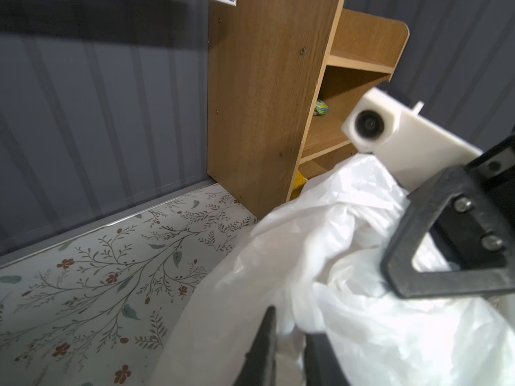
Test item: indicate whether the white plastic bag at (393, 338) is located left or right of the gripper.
The answer is right.
